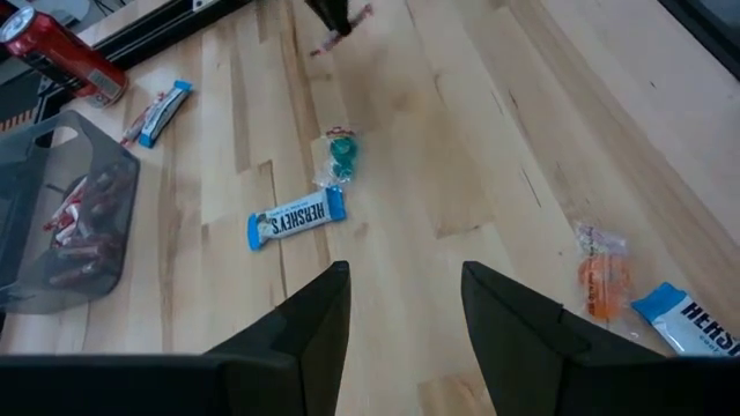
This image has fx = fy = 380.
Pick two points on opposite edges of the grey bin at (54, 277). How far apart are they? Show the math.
Physical span ≈ 20.9 cm
Opposite edges: (69, 111), (69, 306)
Span in pixels = 306 - 111 = 195 px
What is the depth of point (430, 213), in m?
0.296
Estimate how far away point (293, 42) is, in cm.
44.4
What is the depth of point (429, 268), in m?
0.278
